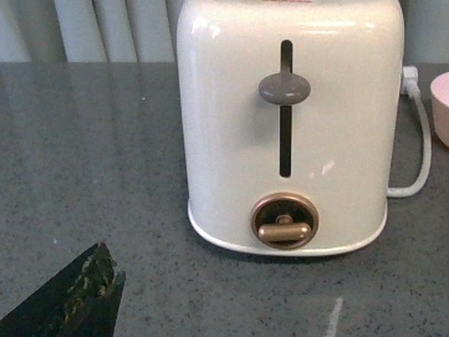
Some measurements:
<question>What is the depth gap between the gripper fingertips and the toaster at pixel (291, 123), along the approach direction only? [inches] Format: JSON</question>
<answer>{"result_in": 5.9}</answer>
